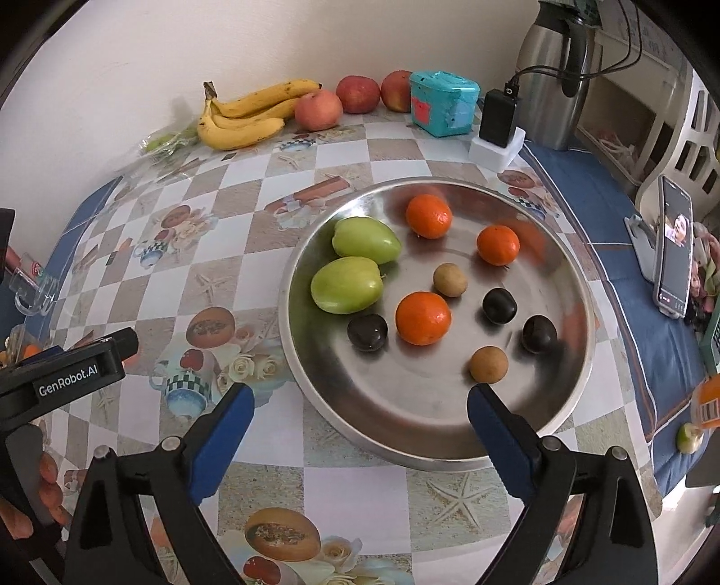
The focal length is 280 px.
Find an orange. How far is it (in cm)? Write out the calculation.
Position in the image: (423, 315)
Opposite edges: (395, 318), (451, 318)
Size in the image = 451 - 395 = 56 px
Actual size: about 3.6 cm
Distance = focal length * actual size / size in the image = 280 * 3.6 / 56 = 18.0 cm
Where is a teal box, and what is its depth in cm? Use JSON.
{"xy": [443, 100], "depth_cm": 26.4}
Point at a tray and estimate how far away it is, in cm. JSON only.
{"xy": [398, 398], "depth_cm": 17.5}
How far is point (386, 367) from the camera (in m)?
0.186
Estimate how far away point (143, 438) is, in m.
0.168
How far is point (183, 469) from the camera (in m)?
0.055
